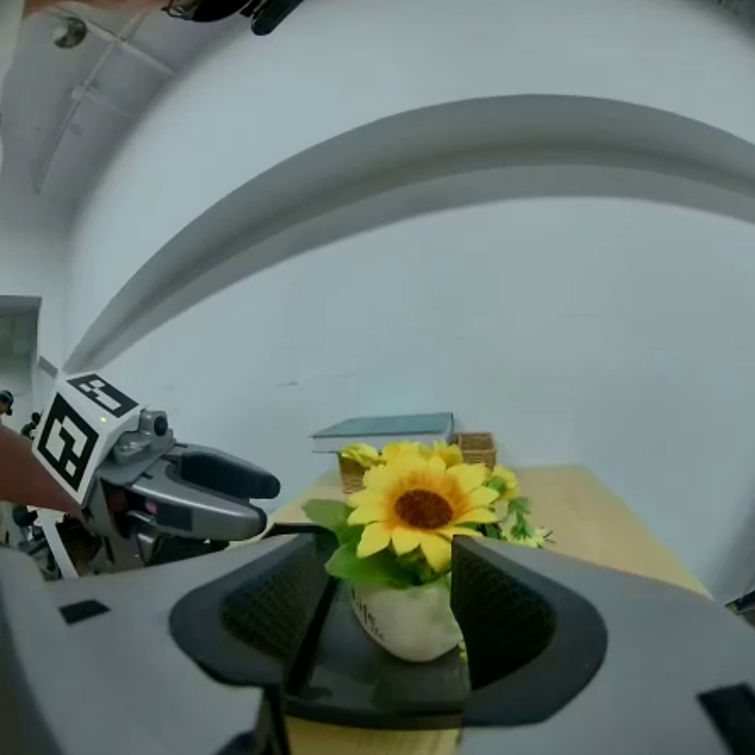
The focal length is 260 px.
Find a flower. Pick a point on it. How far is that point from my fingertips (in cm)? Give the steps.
Where the fingertips would meet: pixel (365, 530), depth ≈ 10.7 cm
Flower: pixel (416, 501), depth ≈ 15.2 cm
Forward = object depth - fingertip depth = 15.2 - 10.7 = 4.5 cm
Right of the fingertips ≈ 2.9 cm
Down from the fingertips ≈ 0.4 cm
Total distance = √(forward² + right² + down²) = √(4.5² + 2.9² + 0.4²) = 5.4 cm
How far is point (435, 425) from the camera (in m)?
0.438
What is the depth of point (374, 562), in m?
0.158
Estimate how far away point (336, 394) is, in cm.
63.0
